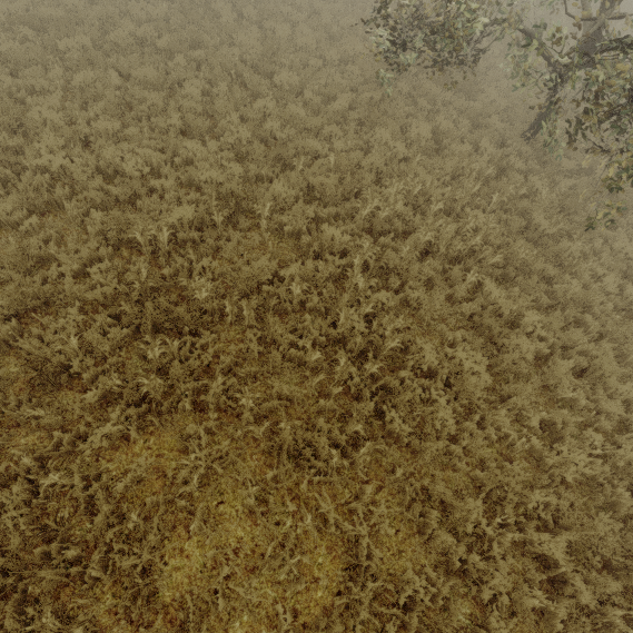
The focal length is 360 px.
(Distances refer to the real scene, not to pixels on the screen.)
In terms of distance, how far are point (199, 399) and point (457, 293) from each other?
5.33m

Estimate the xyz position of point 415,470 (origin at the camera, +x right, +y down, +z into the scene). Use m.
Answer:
(1.51, 2.35, 5.51)

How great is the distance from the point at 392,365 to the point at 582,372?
389cm

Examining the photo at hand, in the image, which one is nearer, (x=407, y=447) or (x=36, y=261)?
(x=407, y=447)

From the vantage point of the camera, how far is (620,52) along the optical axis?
6070 millimetres

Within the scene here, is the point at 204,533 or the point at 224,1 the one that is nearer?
the point at 204,533

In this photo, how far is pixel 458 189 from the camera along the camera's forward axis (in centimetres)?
853

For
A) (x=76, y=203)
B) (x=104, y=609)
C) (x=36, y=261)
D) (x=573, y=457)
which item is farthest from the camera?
(x=76, y=203)

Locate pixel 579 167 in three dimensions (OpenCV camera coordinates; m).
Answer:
(7.98, -4.54, 11.09)

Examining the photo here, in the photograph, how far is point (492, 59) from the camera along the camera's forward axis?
13.9 m

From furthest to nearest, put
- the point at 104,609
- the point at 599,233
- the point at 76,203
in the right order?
the point at 599,233, the point at 76,203, the point at 104,609

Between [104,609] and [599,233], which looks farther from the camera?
[599,233]

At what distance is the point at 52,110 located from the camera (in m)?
7.64

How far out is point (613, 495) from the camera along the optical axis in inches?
224

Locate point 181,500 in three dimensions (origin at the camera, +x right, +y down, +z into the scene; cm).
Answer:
(-177, 240, 460)

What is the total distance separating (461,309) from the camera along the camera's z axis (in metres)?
7.14

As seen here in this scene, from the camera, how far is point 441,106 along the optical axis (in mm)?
11705

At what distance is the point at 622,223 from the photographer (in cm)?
985

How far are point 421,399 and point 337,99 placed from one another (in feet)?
28.8

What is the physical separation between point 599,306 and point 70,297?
10526 mm

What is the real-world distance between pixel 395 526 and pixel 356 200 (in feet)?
21.0

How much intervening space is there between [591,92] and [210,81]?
9.42 m

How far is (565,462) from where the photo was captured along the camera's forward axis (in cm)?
573
